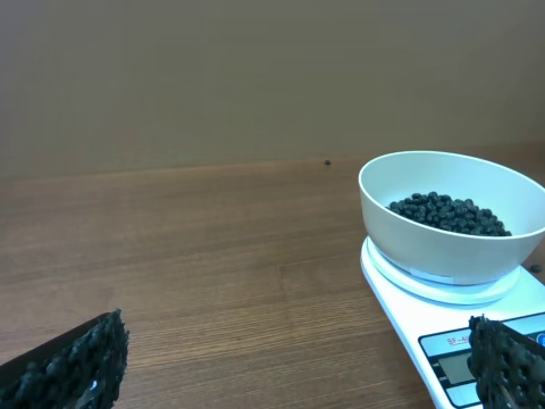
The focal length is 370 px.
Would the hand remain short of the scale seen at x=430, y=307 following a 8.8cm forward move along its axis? Yes
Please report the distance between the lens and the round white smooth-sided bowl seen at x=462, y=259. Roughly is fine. 27cm
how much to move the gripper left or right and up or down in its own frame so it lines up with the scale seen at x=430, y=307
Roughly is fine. 10cm to the right / 14cm down
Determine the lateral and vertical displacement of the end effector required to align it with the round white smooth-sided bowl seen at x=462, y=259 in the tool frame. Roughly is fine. 11cm to the right / 8cm down
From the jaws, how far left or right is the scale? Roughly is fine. 10cm to the right
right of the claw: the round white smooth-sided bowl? Yes
